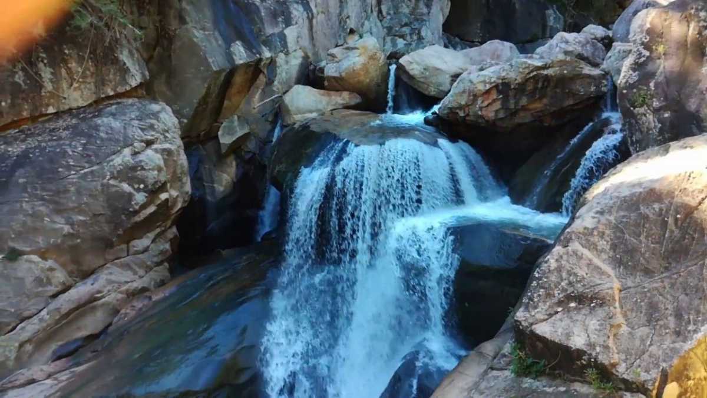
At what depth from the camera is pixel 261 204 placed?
9086mm

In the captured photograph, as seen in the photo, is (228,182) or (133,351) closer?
(133,351)

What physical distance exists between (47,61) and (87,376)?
396cm

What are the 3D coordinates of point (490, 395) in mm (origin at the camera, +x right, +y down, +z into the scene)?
(922, 1325, 3162)

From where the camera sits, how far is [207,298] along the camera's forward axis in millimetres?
6016

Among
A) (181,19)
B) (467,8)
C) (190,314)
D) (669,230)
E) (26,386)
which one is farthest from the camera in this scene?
(467,8)

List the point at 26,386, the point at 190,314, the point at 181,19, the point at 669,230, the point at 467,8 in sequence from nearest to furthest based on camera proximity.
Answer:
the point at 669,230 → the point at 26,386 → the point at 190,314 → the point at 181,19 → the point at 467,8

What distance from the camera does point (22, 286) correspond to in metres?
5.29

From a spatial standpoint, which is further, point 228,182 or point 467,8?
point 467,8

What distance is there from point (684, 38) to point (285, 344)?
209 inches

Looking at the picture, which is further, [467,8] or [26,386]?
[467,8]

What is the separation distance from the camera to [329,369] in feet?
17.4

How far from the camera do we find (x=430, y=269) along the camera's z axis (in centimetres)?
570

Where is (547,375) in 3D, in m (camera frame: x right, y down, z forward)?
(1.26, 1.15, 3.06)

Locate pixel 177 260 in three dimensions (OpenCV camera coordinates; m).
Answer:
(-2.81, 0.99, 7.50)

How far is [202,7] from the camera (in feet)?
26.6

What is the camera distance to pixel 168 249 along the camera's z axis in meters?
6.91

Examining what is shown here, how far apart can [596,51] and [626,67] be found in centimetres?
354

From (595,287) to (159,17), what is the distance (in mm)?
7562

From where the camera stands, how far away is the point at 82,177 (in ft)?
19.0

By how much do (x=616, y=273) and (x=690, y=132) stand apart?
233cm

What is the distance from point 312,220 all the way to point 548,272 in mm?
4420

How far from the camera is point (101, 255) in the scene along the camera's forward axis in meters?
6.00
